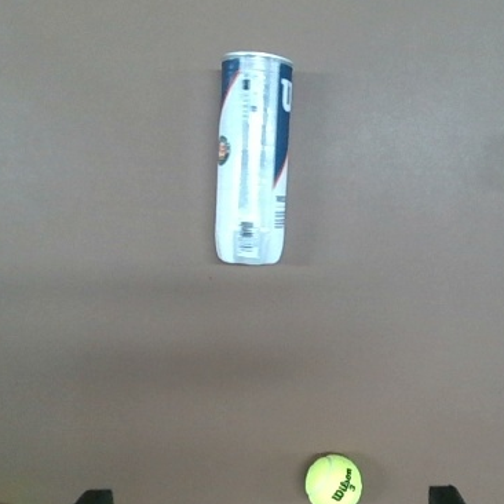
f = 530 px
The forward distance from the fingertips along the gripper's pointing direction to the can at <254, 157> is 40.1 cm.
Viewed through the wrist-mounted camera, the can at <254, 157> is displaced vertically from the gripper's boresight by 16.1 cm up.
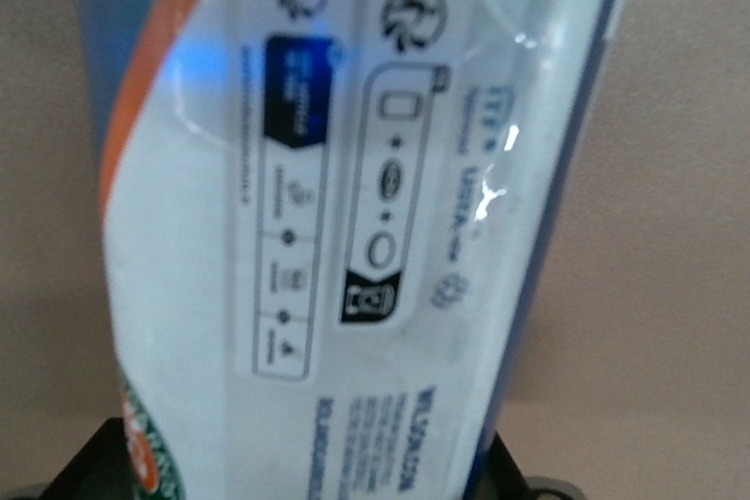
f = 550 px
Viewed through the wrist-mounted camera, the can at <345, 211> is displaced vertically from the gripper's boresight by 7.2 cm up.
